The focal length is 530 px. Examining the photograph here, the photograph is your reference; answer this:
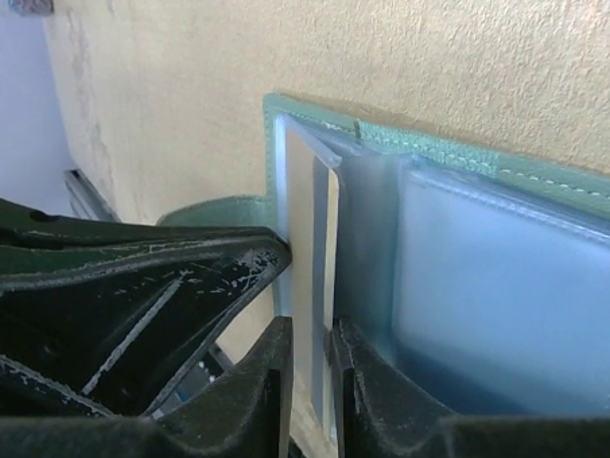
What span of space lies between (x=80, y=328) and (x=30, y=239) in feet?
0.104

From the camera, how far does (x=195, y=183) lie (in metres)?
0.278

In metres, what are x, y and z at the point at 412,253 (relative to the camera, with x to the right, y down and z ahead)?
(0.025, 0.006, 0.124)

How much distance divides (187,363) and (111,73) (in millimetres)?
275

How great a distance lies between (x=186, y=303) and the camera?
0.175 m

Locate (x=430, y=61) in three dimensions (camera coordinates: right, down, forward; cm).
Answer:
(2.8, -3.7, 11.9)

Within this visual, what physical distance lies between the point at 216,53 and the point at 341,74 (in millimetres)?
89

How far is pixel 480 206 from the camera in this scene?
0.105 metres

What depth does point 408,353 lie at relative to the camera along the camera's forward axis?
131 millimetres

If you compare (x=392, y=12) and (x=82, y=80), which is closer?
(x=392, y=12)

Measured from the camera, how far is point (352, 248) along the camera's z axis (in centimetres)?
14.2

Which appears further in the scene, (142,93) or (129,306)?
(142,93)

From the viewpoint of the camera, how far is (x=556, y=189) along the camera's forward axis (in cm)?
9.6

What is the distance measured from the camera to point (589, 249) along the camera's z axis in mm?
87

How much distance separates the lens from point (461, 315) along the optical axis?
4.46 inches

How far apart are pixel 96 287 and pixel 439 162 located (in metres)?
0.109

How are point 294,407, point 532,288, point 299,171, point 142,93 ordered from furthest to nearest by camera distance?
point 142,93, point 294,407, point 299,171, point 532,288

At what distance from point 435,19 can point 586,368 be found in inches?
3.03

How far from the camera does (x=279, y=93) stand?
0.182 m

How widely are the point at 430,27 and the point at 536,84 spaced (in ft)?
0.099

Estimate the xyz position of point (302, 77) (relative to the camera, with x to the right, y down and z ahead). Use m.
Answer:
(-0.001, -0.046, 0.167)

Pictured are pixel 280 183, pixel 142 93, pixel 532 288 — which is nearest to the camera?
pixel 532 288

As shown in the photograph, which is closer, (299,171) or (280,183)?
(299,171)
